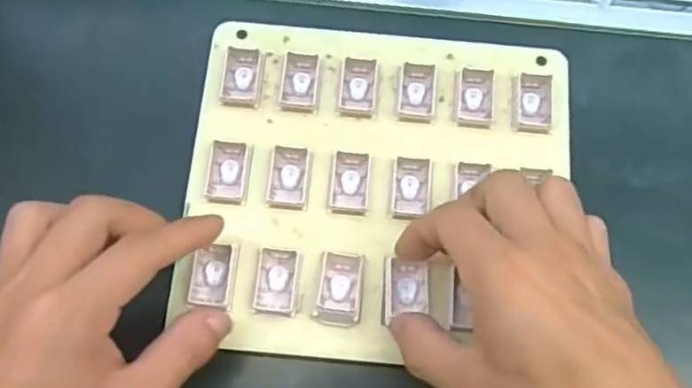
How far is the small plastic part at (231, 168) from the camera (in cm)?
34.4
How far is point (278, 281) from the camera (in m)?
0.321
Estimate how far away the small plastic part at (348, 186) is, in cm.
34.3
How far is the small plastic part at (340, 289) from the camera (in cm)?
32.1
